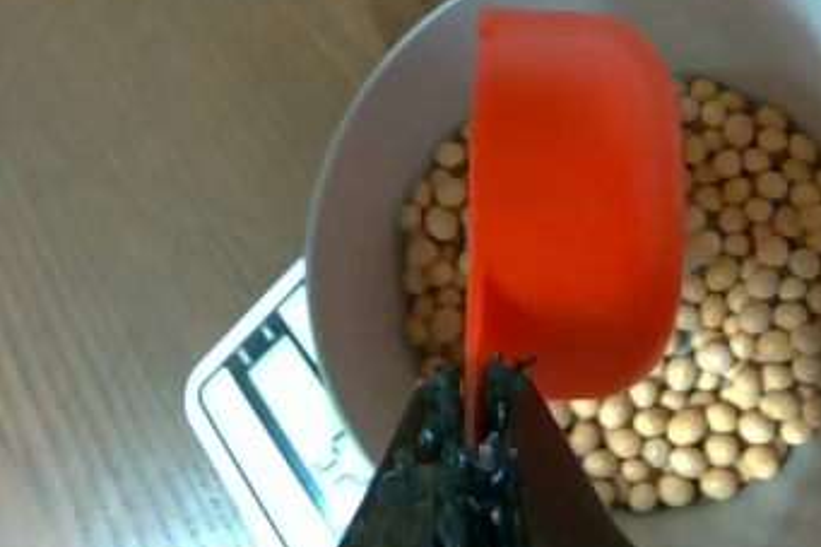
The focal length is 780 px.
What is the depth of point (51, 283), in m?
0.277
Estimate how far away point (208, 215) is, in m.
0.265
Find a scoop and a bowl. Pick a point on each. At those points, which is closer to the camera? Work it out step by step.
Scoop: pixel (574, 119), depth ≈ 10.7 cm
Bowl: pixel (752, 27), depth ≈ 16.3 cm
Depths: 10.7 < 16.3
Answer: scoop
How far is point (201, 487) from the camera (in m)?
0.239
